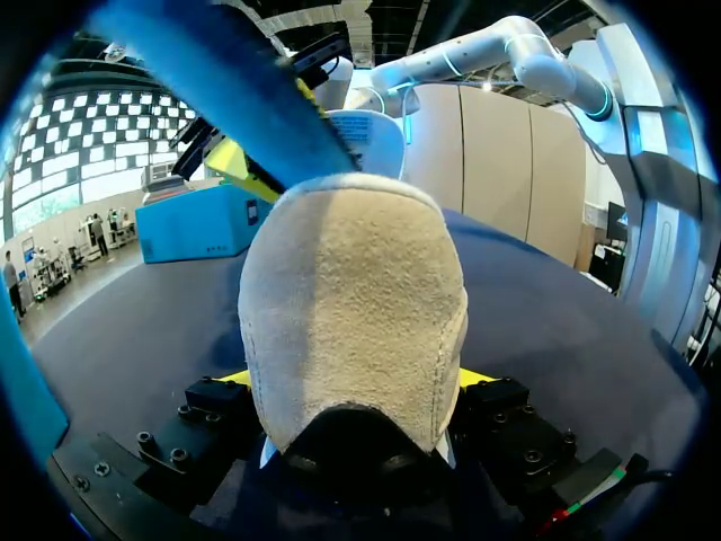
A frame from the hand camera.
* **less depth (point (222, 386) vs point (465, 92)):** Point (222, 386)
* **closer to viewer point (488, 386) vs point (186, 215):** Point (488, 386)
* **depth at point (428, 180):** 2015mm
